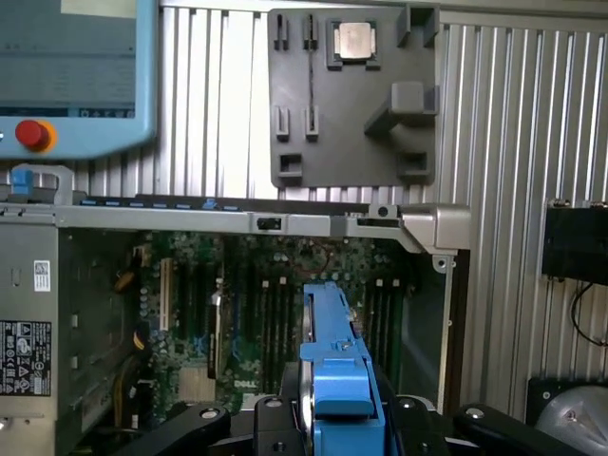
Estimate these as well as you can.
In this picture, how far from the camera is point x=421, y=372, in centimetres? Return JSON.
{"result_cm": 40}

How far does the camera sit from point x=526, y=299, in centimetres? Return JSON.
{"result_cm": 49}

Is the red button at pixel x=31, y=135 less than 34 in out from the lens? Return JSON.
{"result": true}

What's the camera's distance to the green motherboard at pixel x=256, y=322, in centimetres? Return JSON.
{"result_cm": 46}

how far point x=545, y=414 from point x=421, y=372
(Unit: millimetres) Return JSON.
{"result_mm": 232}

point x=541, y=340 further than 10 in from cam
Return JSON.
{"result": true}

